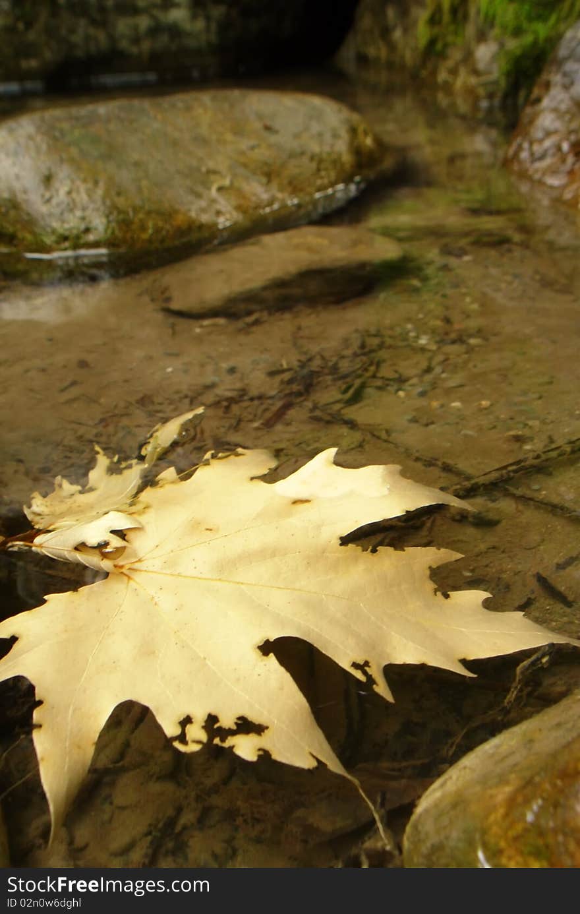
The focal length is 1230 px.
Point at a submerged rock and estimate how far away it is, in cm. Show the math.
Position in the image: (277, 272)
Opposite edges: (147, 293), (401, 250)
Span in pixels = sqrt((401 - 147)^2 + (293 - 250)^2) = 258 px
Real span ≈ 20.0 cm
Depth = focal length * real span / span in pixels = 1230 * 20.0 / 258 = 95.3 cm
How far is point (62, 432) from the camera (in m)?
0.76
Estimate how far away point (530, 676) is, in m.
0.60
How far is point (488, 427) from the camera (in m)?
0.74
